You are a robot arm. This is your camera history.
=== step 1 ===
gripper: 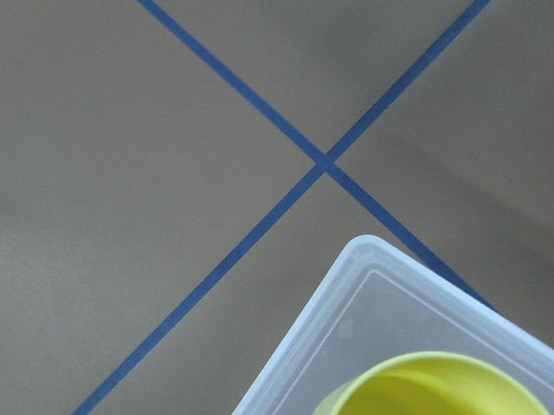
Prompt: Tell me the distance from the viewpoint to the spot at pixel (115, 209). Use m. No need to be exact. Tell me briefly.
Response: Somewhere near 0.42 m.

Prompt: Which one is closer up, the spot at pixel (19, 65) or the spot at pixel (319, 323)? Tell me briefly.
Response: Going with the spot at pixel (319, 323).

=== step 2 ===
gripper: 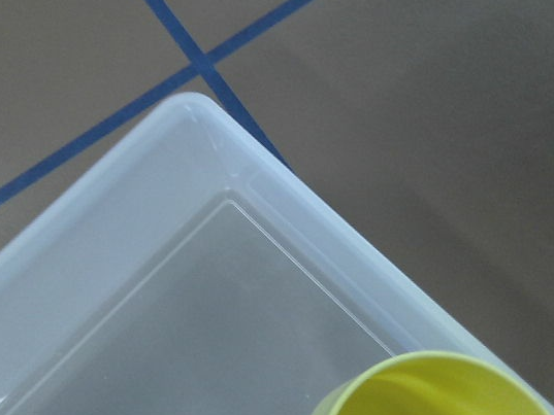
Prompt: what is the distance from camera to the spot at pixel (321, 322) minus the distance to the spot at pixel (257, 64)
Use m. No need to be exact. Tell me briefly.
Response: Around -0.04 m, I think.

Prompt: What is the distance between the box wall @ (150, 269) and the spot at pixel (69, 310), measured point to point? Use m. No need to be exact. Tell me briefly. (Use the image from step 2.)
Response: roughly 0.05 m

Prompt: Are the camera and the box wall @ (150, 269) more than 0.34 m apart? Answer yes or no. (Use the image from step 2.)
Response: no

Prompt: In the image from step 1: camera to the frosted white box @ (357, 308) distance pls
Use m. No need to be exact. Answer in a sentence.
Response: Its depth is about 0.36 m.

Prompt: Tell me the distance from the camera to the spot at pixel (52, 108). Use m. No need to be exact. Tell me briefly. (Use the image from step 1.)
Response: 0.45 m or so.

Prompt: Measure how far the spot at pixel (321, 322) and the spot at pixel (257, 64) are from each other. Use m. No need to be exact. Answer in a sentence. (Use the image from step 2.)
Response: The distance is about 0.16 m.

